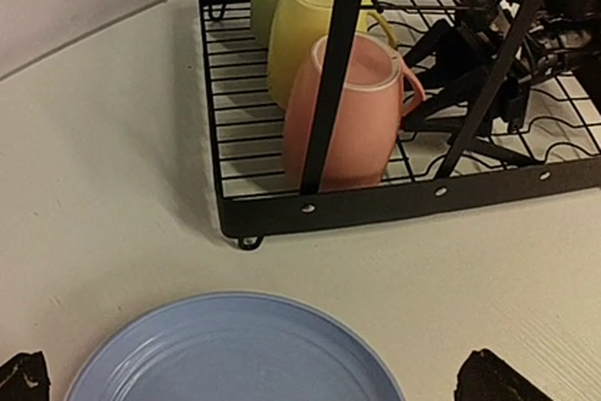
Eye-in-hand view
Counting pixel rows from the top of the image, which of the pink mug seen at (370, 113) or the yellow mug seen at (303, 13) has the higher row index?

the pink mug

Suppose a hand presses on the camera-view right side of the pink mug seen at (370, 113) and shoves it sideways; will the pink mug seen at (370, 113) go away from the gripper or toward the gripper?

toward the gripper

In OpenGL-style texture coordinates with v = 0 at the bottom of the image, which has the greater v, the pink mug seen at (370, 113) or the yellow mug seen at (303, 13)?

the yellow mug

